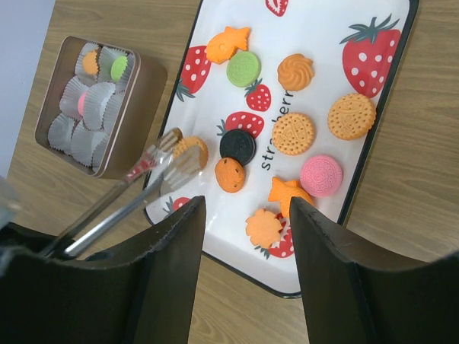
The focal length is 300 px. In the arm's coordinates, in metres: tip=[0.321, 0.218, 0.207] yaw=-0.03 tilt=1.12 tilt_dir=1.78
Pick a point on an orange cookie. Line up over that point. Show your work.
Orange cookie: pixel (196, 147)
Where the gripper would land: (327, 212)
Gap right in the image ≈ -0.148 m
Gap up in the image ≈ 0.082 m
Image right, in the arm's axes = (cos(yaw), sin(yaw)) = (cos(-0.03), sin(-0.03)) = (1.000, -0.030)
Image up, in the arm's axes = (-sin(yaw), cos(yaw)) = (0.030, 1.000)
Move = gap right * image right + gap up * image up = -0.148 * (1.000, -0.030) + 0.082 * (0.030, 1.000) = (-0.146, 0.086) m
Goal = tip + move = (0.321, 0.218) + (-0.146, 0.086) = (0.175, 0.304) m
Distance to move = sqrt((-0.146)^2 + 0.086^2) = 0.169 m
Lined up before the move (within 0.02 m)? 0.169 >= 0.02, so no
